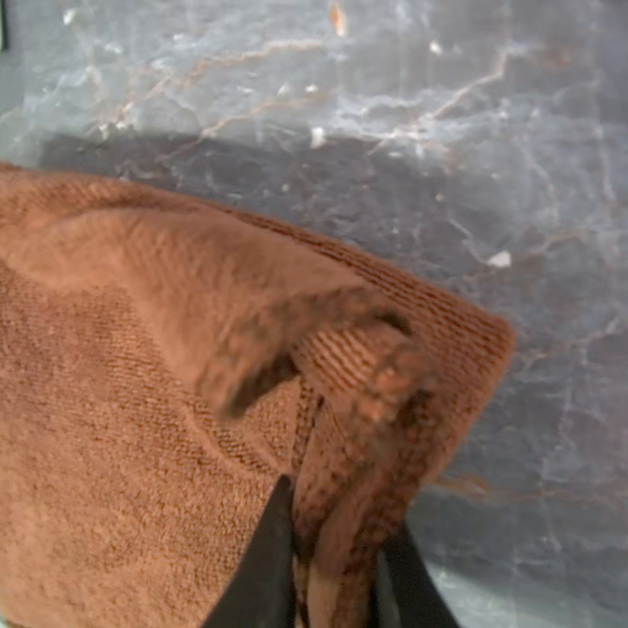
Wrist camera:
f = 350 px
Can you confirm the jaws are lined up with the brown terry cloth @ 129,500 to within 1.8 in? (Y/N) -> N
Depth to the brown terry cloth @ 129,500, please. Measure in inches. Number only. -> 4.7
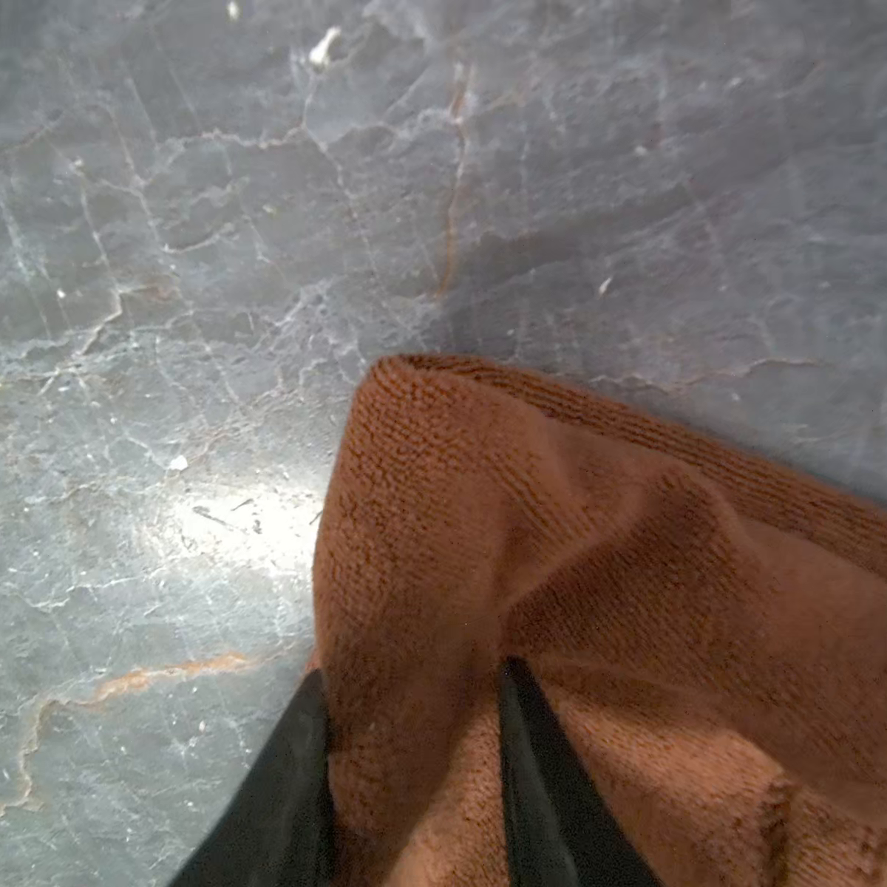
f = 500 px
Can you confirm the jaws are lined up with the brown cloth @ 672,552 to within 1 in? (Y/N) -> N
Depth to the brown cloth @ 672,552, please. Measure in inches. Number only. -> 4.1
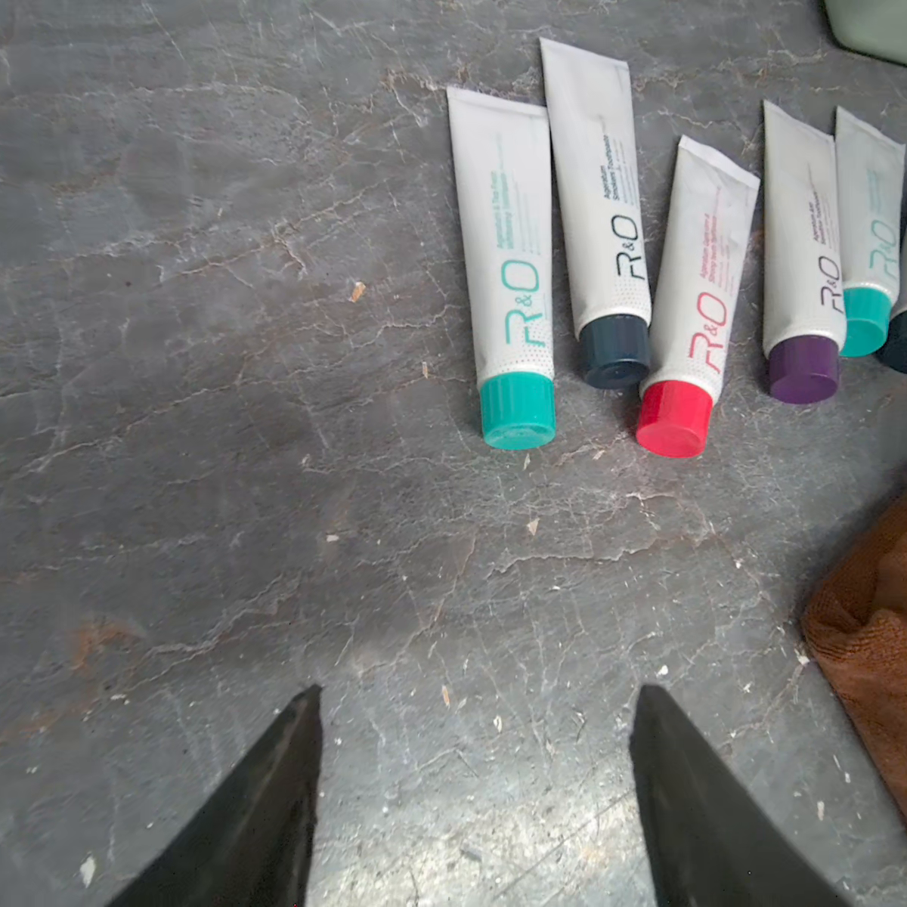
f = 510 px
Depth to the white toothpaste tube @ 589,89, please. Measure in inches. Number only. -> 9.6
